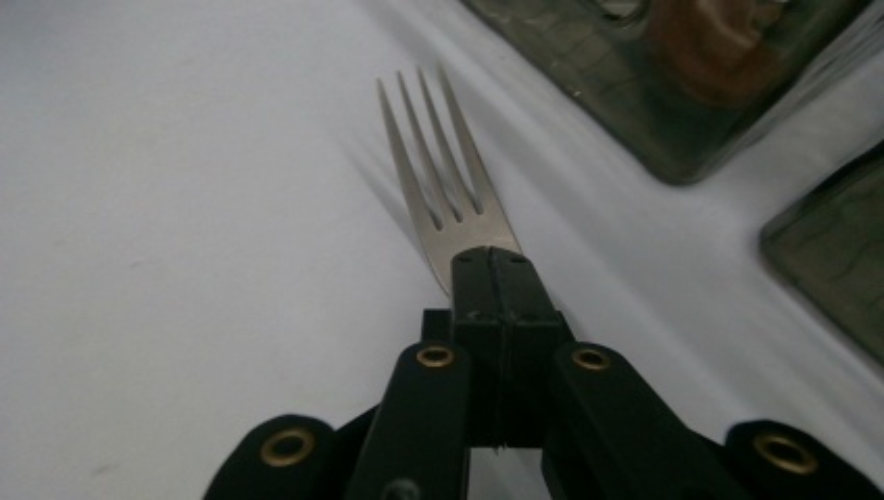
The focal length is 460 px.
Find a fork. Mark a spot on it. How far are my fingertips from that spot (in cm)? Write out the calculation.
Where the fingertips would meet: pixel (477, 276), depth ~ 11.2 cm
Fork: pixel (459, 219), depth ~ 11.2 cm
Ahead = object depth - fingertip depth = 11.2 - 11.2 = 0.0 cm
Right of the fingertips ~ -0.4 cm
Down from the fingertips ~ -1.4 cm
Total distance = sqrt(ahead**2 + right**2 + down**2) = sqrt(0.0**2 + (-0.4)**2 + (-1.4)**2) = 1.5 cm
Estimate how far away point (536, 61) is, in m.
0.142
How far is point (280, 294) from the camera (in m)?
0.113
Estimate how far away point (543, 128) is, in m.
0.136
